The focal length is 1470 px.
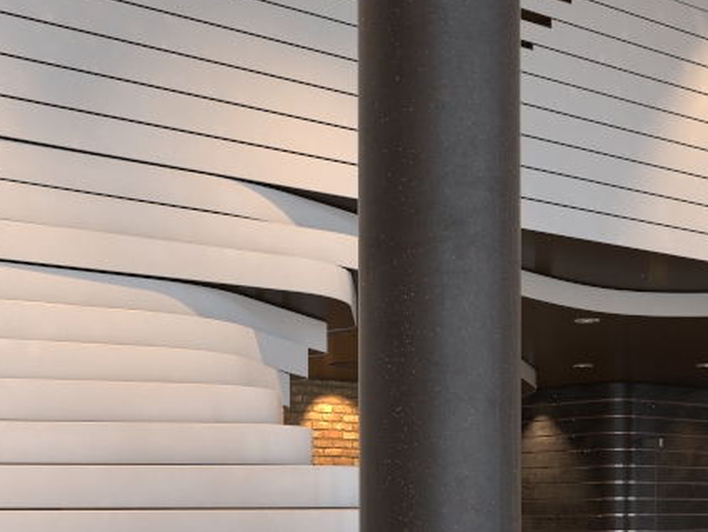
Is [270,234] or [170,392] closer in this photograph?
[170,392]

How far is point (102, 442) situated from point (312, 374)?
24.7ft

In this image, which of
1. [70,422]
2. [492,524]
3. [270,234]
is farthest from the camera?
[270,234]

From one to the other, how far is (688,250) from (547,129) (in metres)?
1.45

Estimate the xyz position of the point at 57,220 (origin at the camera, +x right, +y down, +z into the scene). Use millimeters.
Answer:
(-1325, -194, 6687)

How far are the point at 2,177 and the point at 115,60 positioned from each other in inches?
32.7

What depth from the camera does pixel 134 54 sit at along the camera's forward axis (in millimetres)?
7074

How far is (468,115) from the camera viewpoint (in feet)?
11.0

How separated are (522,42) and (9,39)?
132 inches

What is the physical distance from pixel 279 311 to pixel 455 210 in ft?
15.1

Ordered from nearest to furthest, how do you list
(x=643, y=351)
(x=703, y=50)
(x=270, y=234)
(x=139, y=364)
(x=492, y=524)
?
(x=492, y=524) < (x=139, y=364) < (x=270, y=234) < (x=703, y=50) < (x=643, y=351)

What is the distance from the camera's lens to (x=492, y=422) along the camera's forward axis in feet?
10.7

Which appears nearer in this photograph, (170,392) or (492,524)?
(492,524)

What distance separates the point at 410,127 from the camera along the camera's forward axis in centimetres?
335

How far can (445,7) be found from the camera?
3375 millimetres

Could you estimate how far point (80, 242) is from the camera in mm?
6681

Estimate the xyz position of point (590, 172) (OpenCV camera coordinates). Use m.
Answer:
(1.42, -0.54, 9.09)

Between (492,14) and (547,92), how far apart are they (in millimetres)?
5590

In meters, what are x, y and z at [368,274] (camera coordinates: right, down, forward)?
(0.03, 0.02, 3.37)

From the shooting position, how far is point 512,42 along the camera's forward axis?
3.46 m

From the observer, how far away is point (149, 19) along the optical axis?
23.5 feet

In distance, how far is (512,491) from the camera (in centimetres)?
328

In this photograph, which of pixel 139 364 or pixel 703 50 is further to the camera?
pixel 703 50
